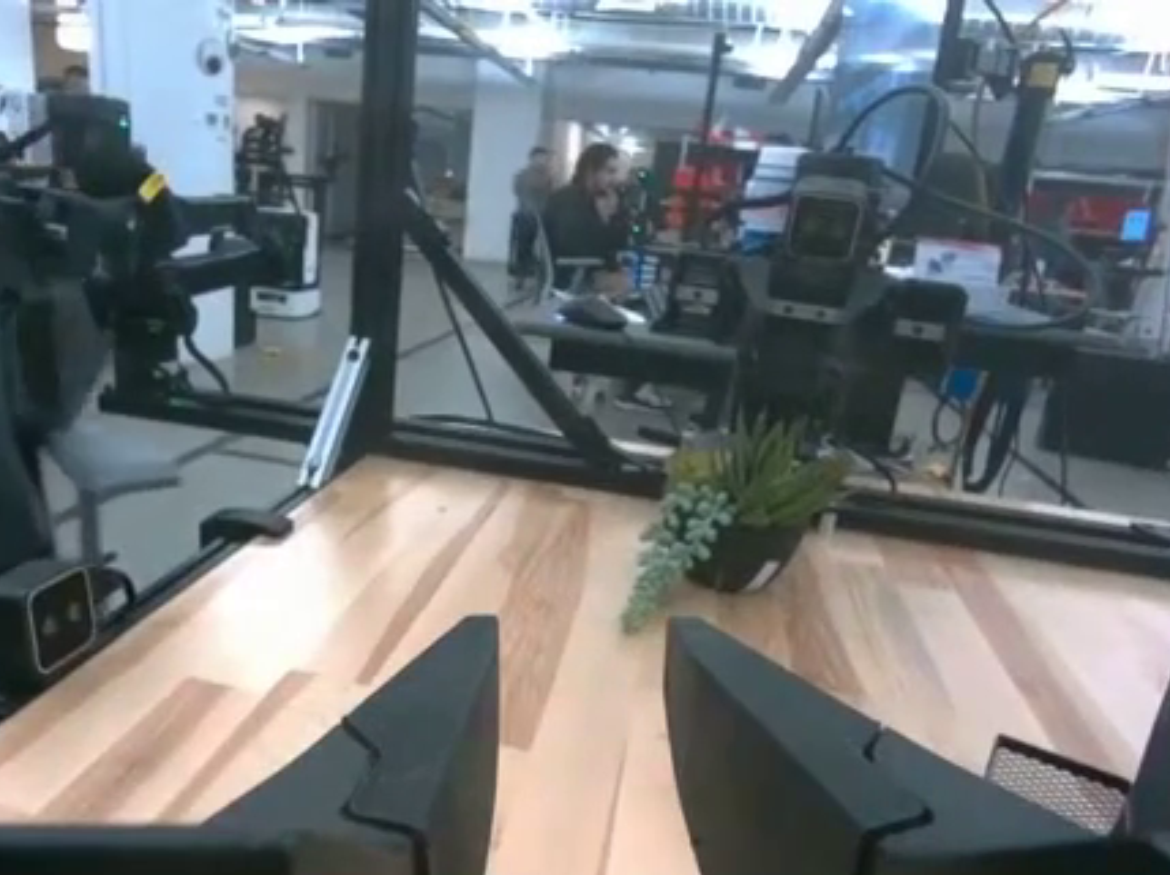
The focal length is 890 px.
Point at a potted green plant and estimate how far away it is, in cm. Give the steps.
Location: (748, 492)
Endpoints: (646, 623), (796, 423)
Size in pixels = sqrt((796 - 646)**2 + (623 - 423)**2) = 250 px
Physical size ~ 16.1 cm
Distance from the camera = focal length * physical size / size in pixels = 890 * 16.1 / 250 = 57.3 cm
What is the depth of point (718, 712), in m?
0.085
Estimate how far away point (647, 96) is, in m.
4.125
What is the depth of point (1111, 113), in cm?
389.6
